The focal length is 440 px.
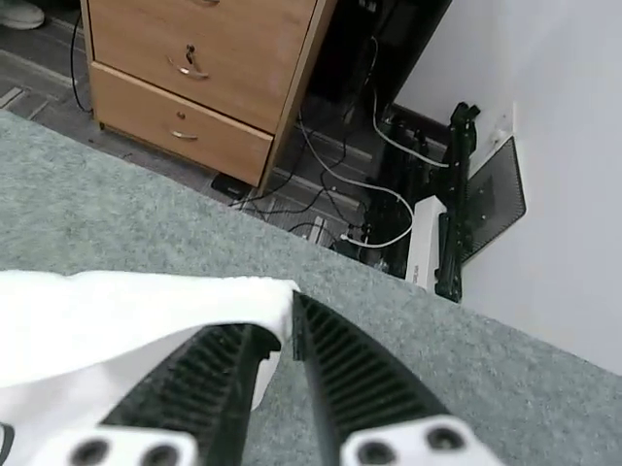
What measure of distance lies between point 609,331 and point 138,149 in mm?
1098

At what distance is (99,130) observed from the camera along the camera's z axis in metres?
1.20

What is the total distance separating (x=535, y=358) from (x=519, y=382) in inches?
1.06

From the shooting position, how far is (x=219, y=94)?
0.98m

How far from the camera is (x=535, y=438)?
0.987 feet

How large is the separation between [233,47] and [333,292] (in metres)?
0.69

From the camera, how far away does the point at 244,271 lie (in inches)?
12.50

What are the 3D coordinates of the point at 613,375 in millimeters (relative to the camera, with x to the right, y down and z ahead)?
(239, 116, 342)

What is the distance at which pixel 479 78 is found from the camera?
110.9 cm

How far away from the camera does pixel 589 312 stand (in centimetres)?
55.8

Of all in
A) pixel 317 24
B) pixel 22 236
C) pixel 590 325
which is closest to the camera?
pixel 22 236

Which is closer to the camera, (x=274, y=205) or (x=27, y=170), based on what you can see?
(x=27, y=170)

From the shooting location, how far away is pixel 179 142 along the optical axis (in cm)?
112.2

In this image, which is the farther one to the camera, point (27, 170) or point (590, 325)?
point (590, 325)

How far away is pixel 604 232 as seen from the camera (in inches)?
22.81

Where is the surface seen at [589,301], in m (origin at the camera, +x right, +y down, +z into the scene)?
(0.361, 0.095, 0.563)

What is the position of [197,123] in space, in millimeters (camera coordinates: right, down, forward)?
(-254, -243, 1043)

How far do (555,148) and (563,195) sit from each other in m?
0.11

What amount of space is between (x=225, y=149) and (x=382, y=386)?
1.04 metres

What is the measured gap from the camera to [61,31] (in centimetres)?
136.5

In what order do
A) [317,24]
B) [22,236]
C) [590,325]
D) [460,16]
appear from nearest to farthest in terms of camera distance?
1. [22,236]
2. [590,325]
3. [317,24]
4. [460,16]

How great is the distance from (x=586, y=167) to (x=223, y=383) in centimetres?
72.4

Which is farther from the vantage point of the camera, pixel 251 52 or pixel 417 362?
pixel 251 52
